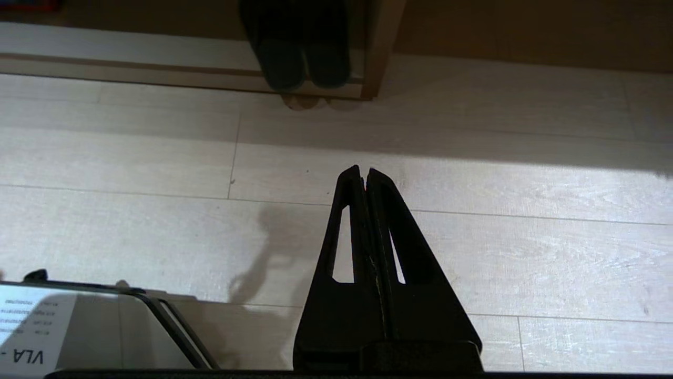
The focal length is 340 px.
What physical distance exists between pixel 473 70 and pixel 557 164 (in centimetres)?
29.2

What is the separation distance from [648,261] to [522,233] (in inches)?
10.93

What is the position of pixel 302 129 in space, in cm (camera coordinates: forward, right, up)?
(74.7, -7.7, 12.8)

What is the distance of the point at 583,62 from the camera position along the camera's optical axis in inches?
33.75

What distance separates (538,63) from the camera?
84.6 centimetres

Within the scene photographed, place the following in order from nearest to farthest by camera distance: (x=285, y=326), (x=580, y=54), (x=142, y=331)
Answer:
(x=142, y=331) → (x=285, y=326) → (x=580, y=54)

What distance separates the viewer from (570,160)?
0.771 metres

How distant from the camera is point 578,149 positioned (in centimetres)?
78.0

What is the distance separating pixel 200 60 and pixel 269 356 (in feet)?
1.930

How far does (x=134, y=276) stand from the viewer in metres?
0.626

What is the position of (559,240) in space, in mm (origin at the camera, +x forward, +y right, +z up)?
(711, 468, -112)

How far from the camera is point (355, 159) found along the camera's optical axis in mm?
725

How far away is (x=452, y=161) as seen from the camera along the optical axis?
74.8cm

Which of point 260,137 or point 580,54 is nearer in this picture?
point 260,137

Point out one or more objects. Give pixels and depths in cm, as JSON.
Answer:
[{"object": "slippers", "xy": [303, 50], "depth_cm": 69.9}, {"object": "shoe shelf", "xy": [380, 48], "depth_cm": 61.7}]

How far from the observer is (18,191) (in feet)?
2.165

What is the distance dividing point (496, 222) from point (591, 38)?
0.596m

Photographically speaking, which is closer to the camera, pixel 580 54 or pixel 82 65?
pixel 82 65
